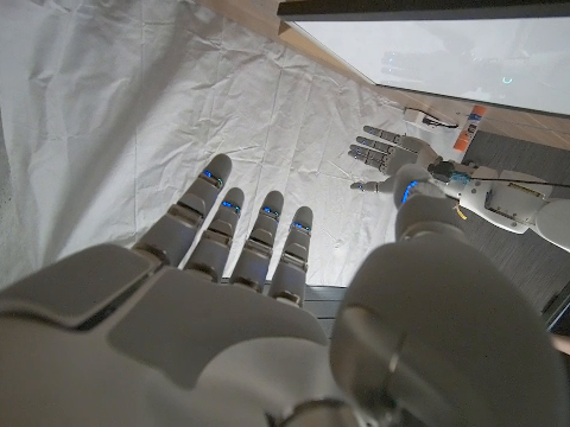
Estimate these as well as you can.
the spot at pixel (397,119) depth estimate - 1084 mm
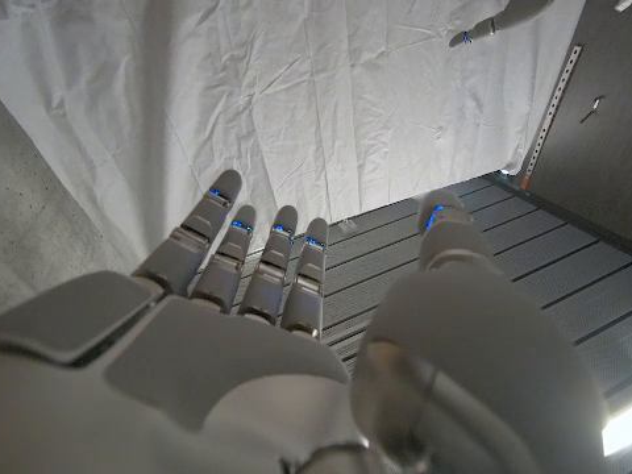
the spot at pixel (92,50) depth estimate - 622 mm
